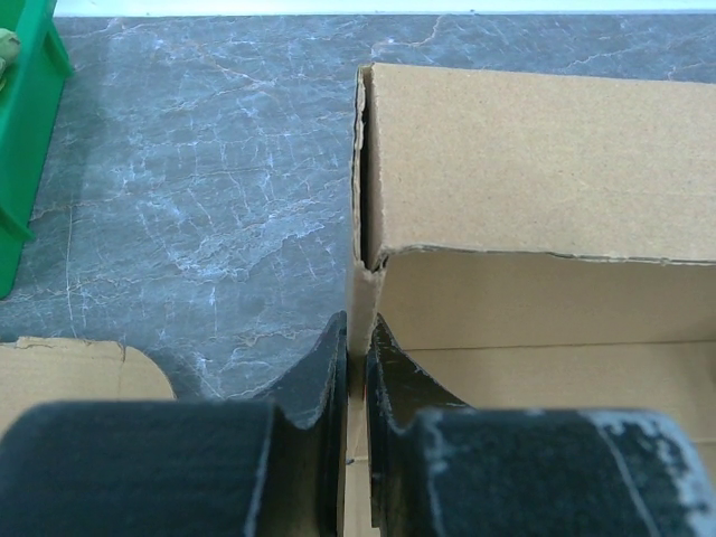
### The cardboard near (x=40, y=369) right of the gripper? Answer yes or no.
no

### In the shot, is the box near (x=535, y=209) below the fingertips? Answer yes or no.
No.

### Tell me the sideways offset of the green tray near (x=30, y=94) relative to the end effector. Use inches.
Maybe 8.3 in left.

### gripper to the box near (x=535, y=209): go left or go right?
Right, no doubt.

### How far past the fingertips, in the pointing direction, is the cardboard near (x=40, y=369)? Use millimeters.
19 mm forward.

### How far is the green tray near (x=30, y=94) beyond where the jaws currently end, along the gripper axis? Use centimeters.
18.6 cm more.

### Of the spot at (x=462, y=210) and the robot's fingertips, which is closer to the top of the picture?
The spot at (x=462, y=210) is nearer the top of the picture than the robot's fingertips.

